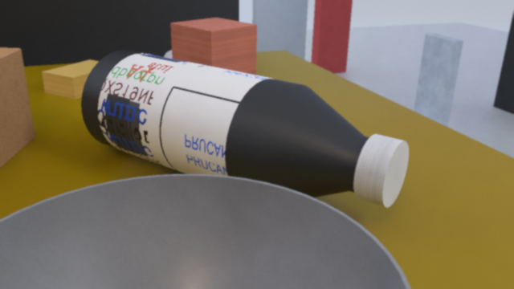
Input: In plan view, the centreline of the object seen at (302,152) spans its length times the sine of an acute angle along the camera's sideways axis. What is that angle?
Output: ~56°
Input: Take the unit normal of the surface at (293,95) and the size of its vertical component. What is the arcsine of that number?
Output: ~61°
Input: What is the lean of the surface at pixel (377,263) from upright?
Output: ~6°
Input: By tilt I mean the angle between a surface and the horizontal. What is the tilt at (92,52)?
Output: ~90°
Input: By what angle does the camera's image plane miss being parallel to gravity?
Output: ~22°
